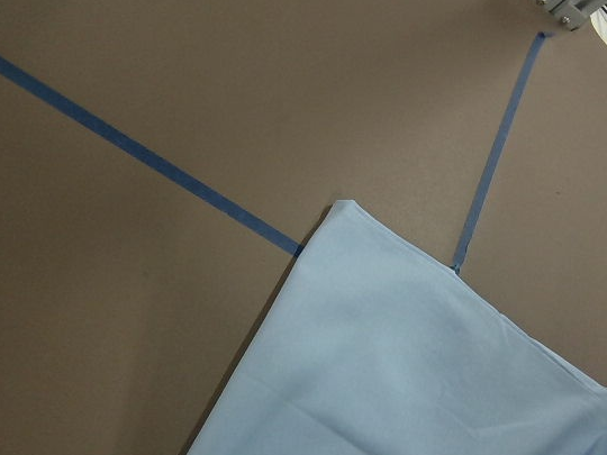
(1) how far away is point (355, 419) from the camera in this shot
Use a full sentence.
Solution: The estimated depth of point (355, 419) from the camera is 34.7 cm.
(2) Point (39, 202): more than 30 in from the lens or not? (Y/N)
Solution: N.
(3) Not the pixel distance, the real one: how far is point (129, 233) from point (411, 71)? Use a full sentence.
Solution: From point (129, 233) to point (411, 71) it is 27.7 cm.
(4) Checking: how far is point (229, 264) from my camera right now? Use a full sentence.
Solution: In this image, the depth of point (229, 264) is roughly 35.0 cm.
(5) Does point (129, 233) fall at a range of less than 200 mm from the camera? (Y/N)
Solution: N.
